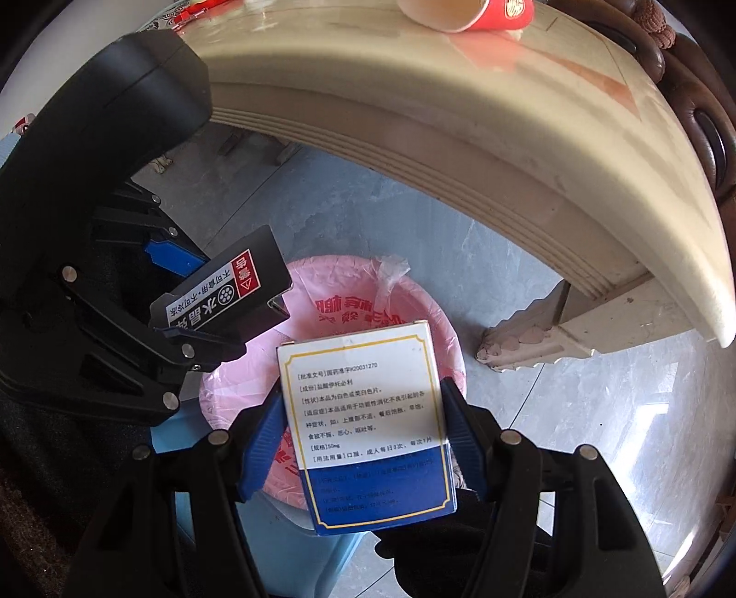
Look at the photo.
| distant one of the spot at (388, 299), the spot at (278, 94) | the spot at (388, 299) |
| viewer distance to the spot at (267, 151) | 694mm |
| more distant: the spot at (369, 302) or the spot at (422, 399) | the spot at (369, 302) |
| depth at the spot at (524, 198) | 137mm |
| the spot at (267, 151) → the spot at (524, 198) length | 781mm |
